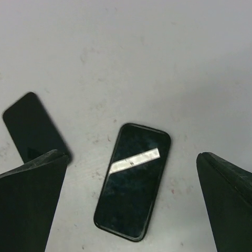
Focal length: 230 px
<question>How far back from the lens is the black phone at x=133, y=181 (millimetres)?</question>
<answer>310 millimetres</answer>
